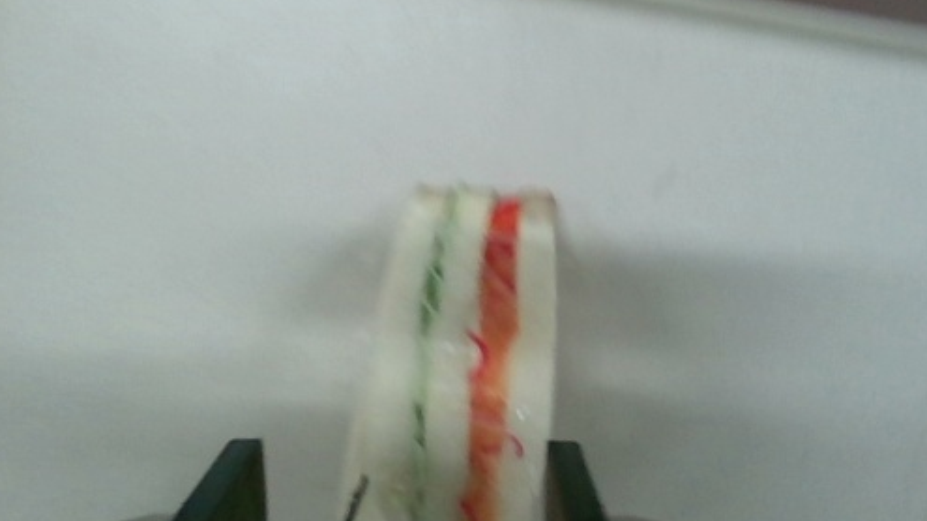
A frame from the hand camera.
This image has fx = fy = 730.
* **tool tip to the tray at [141, 150]:** 145 mm
* **the sandwich at [457, 396] ahead of fingertips along the tool axis:** 31 mm
* **the sandwich at [457, 396] left/right of gripper:** right
